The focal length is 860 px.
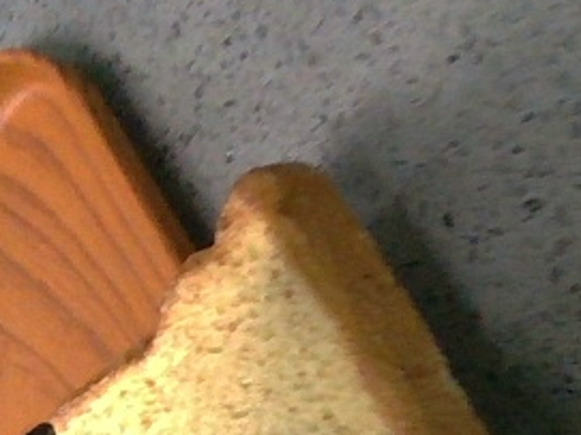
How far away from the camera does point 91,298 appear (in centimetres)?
20.1

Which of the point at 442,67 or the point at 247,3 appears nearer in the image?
the point at 442,67

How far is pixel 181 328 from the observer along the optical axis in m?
0.143

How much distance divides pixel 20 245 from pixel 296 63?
0.299 ft

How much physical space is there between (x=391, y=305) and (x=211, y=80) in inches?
2.87

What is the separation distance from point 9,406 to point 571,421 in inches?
5.76

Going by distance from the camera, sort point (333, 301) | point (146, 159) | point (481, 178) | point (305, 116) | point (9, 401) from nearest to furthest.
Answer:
point (333, 301), point (481, 178), point (305, 116), point (146, 159), point (9, 401)

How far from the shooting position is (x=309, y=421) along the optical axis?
12.7 centimetres

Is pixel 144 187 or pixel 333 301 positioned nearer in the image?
pixel 333 301

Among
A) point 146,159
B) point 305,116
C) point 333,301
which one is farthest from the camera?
point 146,159

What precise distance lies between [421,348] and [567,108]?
46mm

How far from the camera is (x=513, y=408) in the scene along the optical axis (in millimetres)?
146

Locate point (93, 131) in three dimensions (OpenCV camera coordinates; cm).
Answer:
(-4.2, -1.8, 18.4)

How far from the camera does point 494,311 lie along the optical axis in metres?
0.146

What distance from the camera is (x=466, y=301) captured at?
0.490 feet

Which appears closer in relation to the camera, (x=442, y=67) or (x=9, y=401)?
(x=442, y=67)

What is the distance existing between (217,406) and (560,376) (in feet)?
0.188

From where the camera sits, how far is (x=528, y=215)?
14.2 cm

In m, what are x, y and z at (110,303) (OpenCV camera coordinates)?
(-0.041, 0.020, 0.197)

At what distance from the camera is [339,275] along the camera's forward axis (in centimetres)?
12.6

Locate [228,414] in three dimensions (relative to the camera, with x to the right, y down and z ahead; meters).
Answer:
(-0.010, 0.032, 0.138)

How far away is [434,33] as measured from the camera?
0.489 ft
